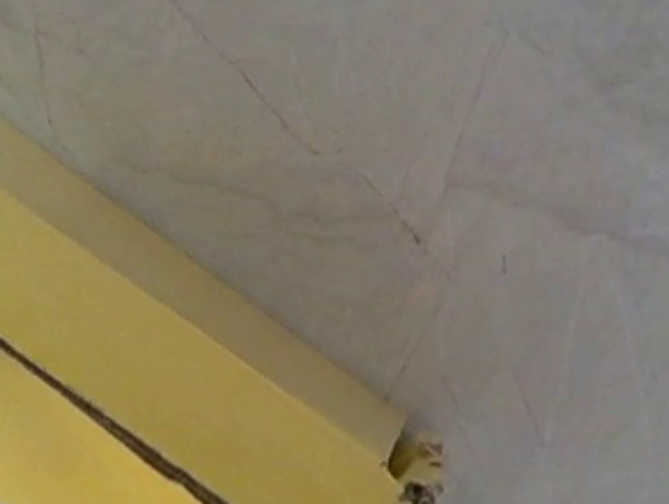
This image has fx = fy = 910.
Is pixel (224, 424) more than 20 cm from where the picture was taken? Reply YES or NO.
NO.
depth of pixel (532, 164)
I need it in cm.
The z-distance from the camera to pixel (532, 164) is 23.2 cm.
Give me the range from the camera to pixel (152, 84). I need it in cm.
Relative to the camera, pixel (152, 84) sits at a depth of 25.1 cm.
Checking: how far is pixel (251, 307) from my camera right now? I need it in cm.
Relative to the camera, pixel (251, 307) sits at a depth of 24.3 cm.
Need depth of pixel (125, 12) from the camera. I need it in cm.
In camera coordinates, pixel (125, 12) has a depth of 25.3 cm.
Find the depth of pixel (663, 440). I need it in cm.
Pixel (663, 440) has a depth from the camera of 22.4 cm.
